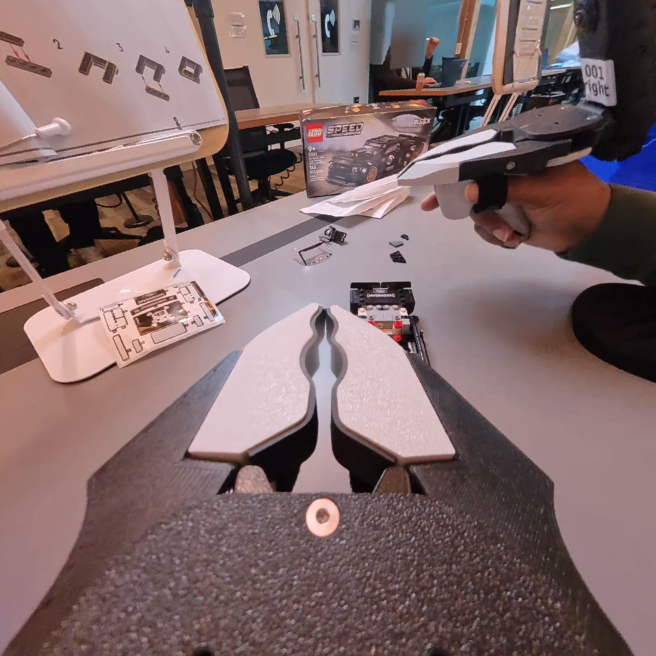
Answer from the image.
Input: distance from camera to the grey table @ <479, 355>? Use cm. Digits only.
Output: 25.3
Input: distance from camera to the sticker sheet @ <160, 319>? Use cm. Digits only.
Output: 29.7
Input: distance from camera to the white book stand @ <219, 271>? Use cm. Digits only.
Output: 38.5
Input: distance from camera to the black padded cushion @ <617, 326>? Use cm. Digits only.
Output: 24.4
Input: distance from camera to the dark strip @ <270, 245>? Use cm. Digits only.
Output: 44.8
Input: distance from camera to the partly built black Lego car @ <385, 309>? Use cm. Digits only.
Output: 27.2
